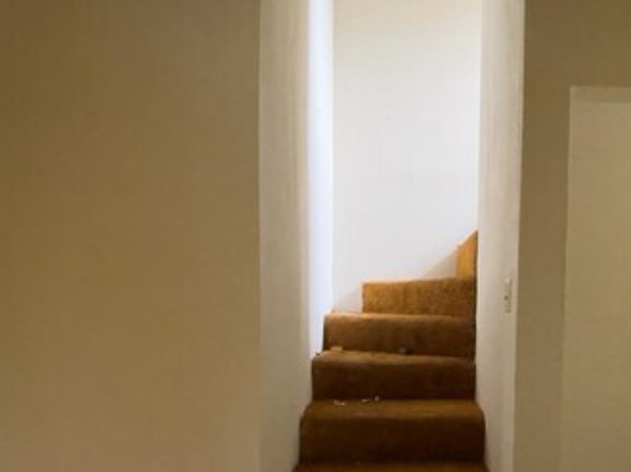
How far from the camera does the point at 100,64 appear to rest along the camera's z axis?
73.9 inches

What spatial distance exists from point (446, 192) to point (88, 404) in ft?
7.77

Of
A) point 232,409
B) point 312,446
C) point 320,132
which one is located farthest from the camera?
point 320,132

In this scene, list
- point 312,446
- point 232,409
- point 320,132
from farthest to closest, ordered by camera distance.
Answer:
point 320,132 > point 312,446 > point 232,409

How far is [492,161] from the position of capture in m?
2.27

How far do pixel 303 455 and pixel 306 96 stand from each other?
152cm

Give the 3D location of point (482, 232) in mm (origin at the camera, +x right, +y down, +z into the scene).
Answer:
(731, -13, 2453)

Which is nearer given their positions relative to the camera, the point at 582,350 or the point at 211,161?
the point at 211,161

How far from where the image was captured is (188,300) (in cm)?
178

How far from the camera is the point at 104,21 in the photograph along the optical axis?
1.89m

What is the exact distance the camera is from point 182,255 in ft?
5.89

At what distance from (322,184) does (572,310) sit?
1.43 meters

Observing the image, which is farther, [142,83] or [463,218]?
[463,218]

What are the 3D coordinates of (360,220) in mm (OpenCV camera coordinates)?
(289, -79, 3538)

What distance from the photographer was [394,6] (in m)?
3.61

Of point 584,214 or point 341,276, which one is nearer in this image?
point 584,214

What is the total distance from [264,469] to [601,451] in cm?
163

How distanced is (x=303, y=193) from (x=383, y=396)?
3.15ft

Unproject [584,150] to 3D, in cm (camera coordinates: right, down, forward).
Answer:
(122, -39, 255)

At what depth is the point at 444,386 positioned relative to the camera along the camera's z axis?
2482 millimetres

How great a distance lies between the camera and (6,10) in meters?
1.92

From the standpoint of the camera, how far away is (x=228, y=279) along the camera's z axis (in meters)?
1.77

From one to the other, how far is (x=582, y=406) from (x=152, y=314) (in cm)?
189
